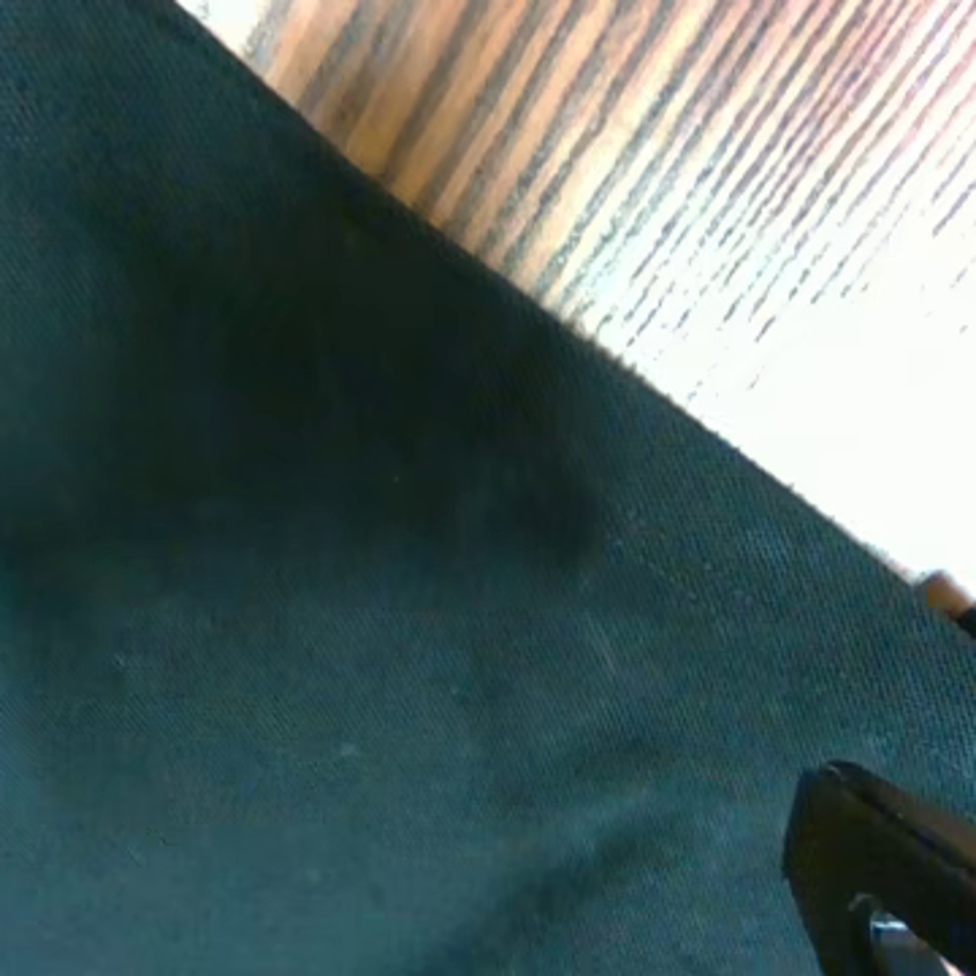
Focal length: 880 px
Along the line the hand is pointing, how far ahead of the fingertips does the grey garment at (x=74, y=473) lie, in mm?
38 mm in the pointing direction.

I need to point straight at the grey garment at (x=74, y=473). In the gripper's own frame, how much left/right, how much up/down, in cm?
Move 4.1 cm left and 2.2 cm up.

